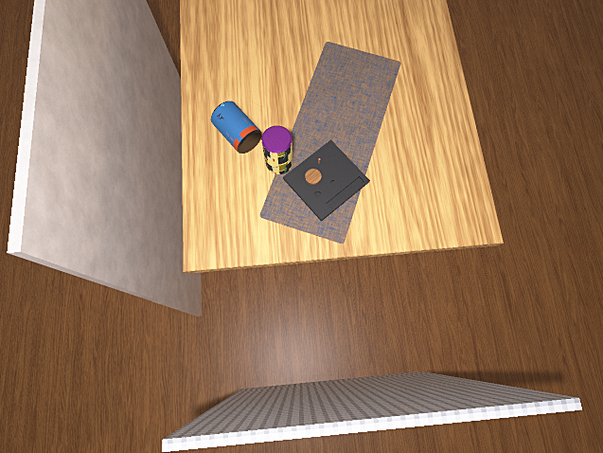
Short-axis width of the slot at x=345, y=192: 1.9 centimeters
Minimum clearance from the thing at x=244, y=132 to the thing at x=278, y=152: 3.5 centimeters
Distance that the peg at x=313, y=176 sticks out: 0.7 centimeters
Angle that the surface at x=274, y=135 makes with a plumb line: 90 deg
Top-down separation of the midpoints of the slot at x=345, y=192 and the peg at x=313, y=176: 8.5 centimeters
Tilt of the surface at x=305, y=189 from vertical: 89 deg
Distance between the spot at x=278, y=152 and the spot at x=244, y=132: 11.9 centimeters
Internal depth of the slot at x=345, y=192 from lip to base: 0.6 centimeters
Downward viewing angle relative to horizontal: 74 deg
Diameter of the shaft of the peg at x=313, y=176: 3.8 centimeters
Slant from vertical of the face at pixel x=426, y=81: 90 deg
